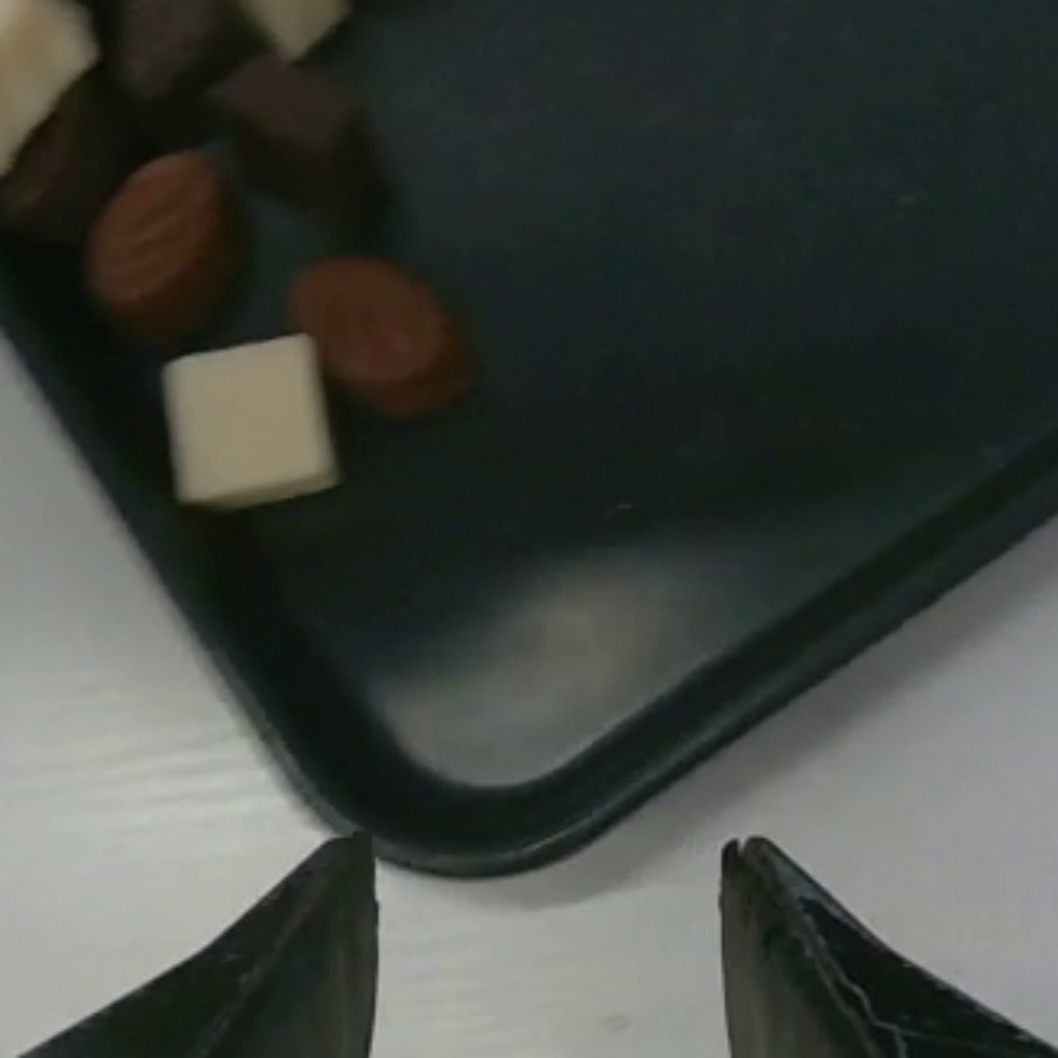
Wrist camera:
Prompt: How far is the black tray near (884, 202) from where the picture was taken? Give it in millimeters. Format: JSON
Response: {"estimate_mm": 259}

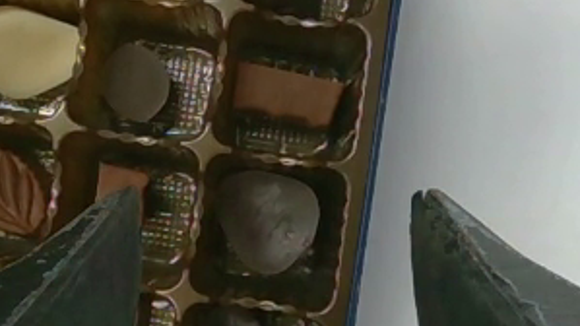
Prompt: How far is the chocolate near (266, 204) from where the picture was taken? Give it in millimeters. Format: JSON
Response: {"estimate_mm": 260}

